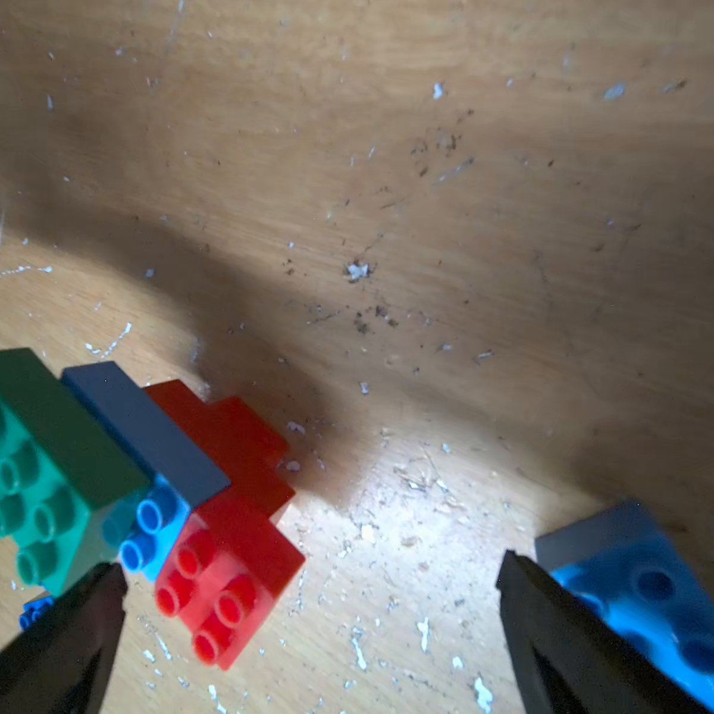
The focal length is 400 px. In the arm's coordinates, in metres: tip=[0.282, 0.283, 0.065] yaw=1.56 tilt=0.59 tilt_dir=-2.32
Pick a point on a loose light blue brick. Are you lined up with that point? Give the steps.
Loose light blue brick: pixel (650, 594)
Spot straight below the gripper: (370, 493)
Offset right in the image ≈ 0.074 m
Offset up in the image ≈ -0.001 m
Image right, in the arm's axes = (cos(yaw), sin(yaw)) = (cos(1.56), sin(1.56)) = (0.011, 1.000)
Image up, in the arm's axes = (-sin(yaw), cos(yaw)) = (-1.000, 0.011)
Move = offset right · image right + offset up · image up = 0.074 · (0.011, 1.000) + (-0.001) · (-1.000, 0.011) = (0.002, 0.074) m
Goal = tip + move = (0.282, 0.283) + (0.002, 0.074) = (0.284, 0.357) m
Length of the move = √(0.002² + 0.074²) = 0.074 m
Lined up (within 0.02 m)? 0.074 ≥ 0.02, so no
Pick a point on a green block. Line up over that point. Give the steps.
Green block: pixel (107, 470)
Spot straight below the gripper: (370, 493)
Offset right in the image ≈ -0.049 m
Offset up in the image ≈ 0.021 m
Image right, in the arm's axes = (cos(yaw), sin(yaw)) = (cos(1.56), sin(1.56)) = (0.011, 1.000)
Image up, in the arm's axes = (-sin(yaw), cos(yaw)) = (-1.000, 0.011)
Move = offset right · image right + offset up · image up = -0.049 · (0.011, 1.000) + 0.021 · (-1.000, 0.011) = (-0.022, -0.049) m
Goal = tip + move = (0.282, 0.283) + (-0.022, -0.049) = (0.260, 0.234) m
Length of the move = √((-0.022)² + (-0.049)²) = 0.054 m
Lined up to begin with (within 0.02 m)? 0.054 ≥ 0.02, so no
